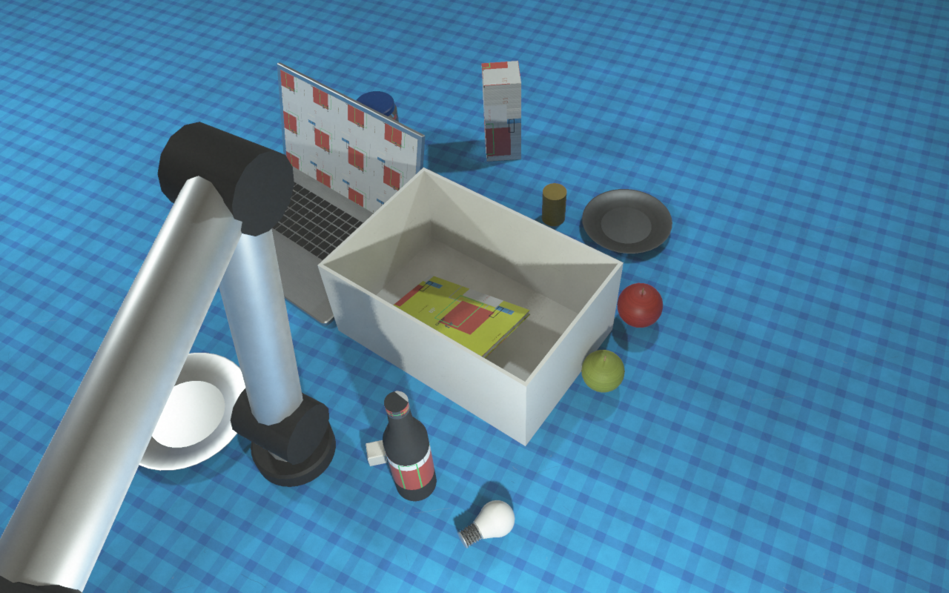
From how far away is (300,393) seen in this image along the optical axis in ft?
3.40

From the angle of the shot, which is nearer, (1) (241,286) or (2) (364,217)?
(1) (241,286)

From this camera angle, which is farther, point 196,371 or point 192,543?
point 196,371

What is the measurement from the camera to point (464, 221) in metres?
1.30

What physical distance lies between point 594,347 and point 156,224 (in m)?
0.87

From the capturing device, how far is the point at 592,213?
55.65 inches

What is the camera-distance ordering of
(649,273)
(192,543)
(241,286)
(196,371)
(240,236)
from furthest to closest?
(649,273) → (196,371) → (192,543) → (241,286) → (240,236)

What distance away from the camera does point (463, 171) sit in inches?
59.75

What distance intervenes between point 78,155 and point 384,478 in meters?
1.02

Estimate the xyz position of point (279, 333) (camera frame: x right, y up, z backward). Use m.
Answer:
(-0.238, -0.045, -0.929)

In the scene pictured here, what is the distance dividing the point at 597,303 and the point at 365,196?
530 mm

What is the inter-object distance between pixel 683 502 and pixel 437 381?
0.40m

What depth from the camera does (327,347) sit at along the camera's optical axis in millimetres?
1269

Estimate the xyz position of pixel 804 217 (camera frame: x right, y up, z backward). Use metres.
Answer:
(0.606, 0.145, -1.399)

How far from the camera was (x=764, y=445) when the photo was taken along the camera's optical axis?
112.3 cm

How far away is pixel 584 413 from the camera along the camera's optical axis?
1.17m

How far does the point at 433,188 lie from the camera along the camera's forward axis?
4.248 feet
